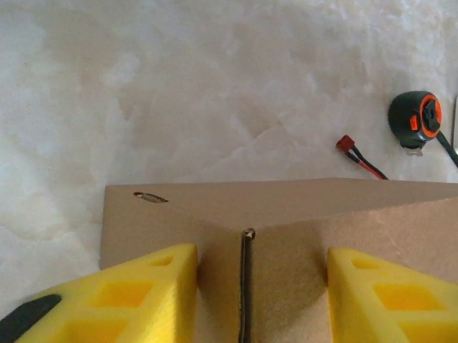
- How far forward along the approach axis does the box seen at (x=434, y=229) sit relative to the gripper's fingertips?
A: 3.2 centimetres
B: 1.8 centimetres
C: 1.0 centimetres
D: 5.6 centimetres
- A
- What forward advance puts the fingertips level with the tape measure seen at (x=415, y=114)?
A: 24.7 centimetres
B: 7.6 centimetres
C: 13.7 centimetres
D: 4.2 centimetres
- A
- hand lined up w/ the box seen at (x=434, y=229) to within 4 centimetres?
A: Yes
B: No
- B
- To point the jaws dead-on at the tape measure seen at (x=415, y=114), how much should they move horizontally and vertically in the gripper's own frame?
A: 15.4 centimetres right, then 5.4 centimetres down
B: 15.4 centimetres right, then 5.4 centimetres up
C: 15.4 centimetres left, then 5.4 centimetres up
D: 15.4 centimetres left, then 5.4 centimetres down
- A
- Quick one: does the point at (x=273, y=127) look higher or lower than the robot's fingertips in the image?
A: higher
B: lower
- A
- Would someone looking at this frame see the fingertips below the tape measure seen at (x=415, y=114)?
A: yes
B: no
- A
